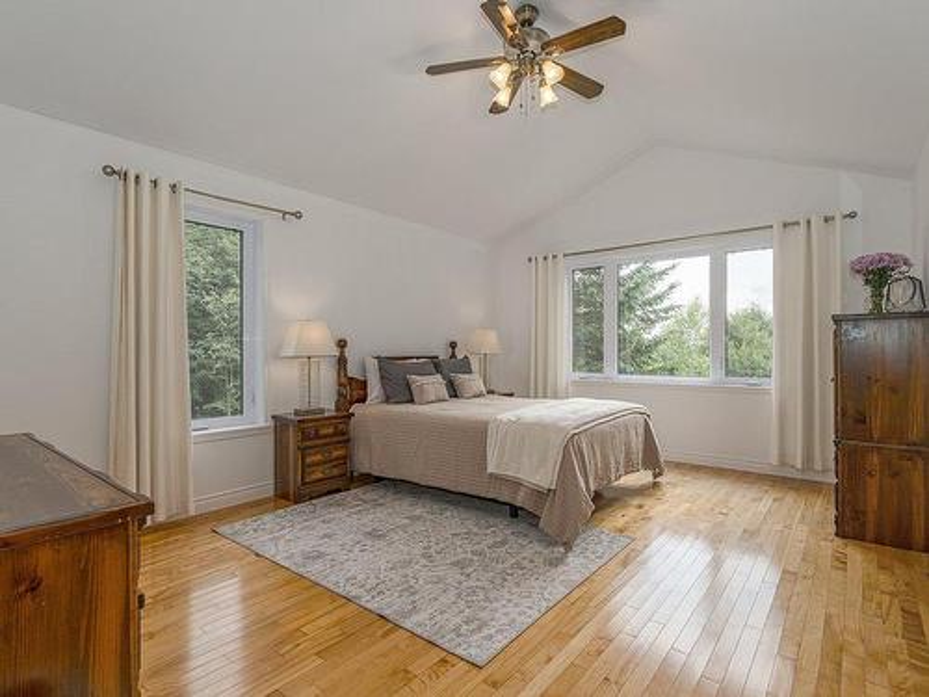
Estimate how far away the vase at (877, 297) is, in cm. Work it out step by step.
Edges: (876, 284), (876, 313)
Actual span: about 18.0 cm
Span in the image = 313 - 284 = 29 px
Focal length: about 500 px
Distance from the camera = focal length * actual span / span in the image = 500 * 18.0 / 29 = 310.3 cm
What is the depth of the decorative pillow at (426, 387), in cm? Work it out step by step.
Edges: (409, 389), (447, 389)
Actual span: about 31.8 cm
Span in the image = 447 - 409 = 38 px
Distance from the camera = focal length * actual span / span in the image = 500 * 31.8 / 38 = 418.4 cm
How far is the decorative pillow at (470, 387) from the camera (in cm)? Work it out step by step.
Edges: (453, 386), (484, 386)
Actual span: about 29.4 cm
Span in the image = 484 - 453 = 31 px
Distance from the camera = focal length * actual span / span in the image = 500 * 29.4 / 31 = 474.2 cm
